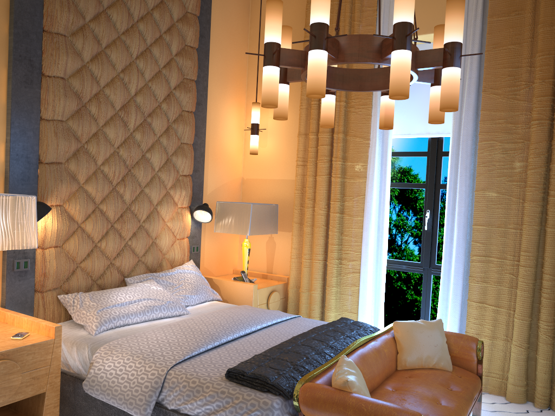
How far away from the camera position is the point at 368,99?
4.37m

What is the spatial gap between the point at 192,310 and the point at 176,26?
2457mm

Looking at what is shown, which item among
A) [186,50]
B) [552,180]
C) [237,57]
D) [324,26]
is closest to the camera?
[324,26]

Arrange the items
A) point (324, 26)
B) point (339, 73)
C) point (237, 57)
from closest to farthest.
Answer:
point (324, 26), point (339, 73), point (237, 57)

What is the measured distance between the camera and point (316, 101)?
15.0 feet

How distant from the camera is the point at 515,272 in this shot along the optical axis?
12.3 feet

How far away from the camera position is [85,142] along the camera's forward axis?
3.52 meters

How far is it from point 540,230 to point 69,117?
11.7 ft

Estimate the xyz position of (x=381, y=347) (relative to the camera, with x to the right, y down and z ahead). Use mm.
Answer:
(663, 822, 3052)

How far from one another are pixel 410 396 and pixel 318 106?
9.33 ft

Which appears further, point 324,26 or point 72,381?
point 72,381

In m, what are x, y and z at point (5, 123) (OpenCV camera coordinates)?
(-1.74, -0.61, 3.08)

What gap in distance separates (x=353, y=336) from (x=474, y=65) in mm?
2419

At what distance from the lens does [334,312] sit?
451 cm

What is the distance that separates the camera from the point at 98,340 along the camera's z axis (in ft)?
9.93

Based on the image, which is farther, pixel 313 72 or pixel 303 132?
pixel 303 132

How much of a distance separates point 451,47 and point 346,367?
1.64m

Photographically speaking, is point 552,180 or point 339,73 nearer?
point 339,73

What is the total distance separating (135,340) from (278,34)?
197 centimetres

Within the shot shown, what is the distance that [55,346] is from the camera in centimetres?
271

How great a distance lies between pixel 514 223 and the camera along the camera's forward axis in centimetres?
376

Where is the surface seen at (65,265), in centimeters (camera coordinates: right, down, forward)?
(-150, 33, 340)

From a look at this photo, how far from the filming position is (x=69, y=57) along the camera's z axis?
3316 millimetres
